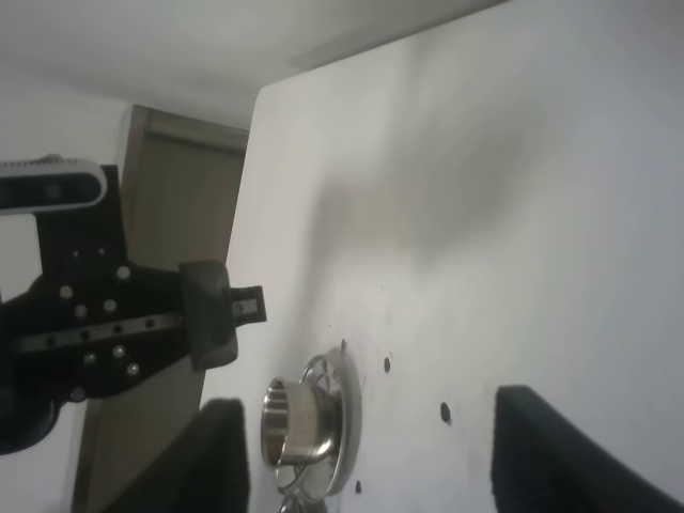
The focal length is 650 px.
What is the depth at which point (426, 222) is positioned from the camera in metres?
0.359

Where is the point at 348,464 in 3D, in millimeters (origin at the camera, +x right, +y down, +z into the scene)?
(2, 126, 399)

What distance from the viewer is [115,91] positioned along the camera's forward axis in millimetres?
815

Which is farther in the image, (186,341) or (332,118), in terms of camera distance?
(332,118)

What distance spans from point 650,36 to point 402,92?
200 mm

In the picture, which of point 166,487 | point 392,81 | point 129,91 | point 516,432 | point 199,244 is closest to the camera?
point 166,487

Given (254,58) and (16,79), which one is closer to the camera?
(254,58)

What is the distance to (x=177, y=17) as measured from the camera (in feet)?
1.812

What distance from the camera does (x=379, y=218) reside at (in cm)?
41.7

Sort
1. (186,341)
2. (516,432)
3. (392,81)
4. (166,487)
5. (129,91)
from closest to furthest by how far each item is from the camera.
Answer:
1. (166,487)
2. (516,432)
3. (186,341)
4. (392,81)
5. (129,91)

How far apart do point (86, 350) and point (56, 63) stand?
602 millimetres

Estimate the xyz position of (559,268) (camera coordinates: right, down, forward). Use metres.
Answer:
(0.084, 0.004, 0.257)

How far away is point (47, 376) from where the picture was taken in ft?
0.775

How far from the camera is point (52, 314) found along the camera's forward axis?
0.237 meters

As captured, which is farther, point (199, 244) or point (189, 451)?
point (199, 244)

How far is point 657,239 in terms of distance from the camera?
217 millimetres

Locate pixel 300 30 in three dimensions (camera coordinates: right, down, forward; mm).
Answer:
(-36, -186, 533)

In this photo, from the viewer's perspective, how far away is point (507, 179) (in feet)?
0.981

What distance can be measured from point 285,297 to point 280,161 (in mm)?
157

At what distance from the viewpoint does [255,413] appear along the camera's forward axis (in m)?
0.583

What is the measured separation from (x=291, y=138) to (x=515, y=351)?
0.408m

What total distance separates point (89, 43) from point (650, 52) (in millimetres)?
567

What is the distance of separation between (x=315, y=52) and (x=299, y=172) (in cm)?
10.5
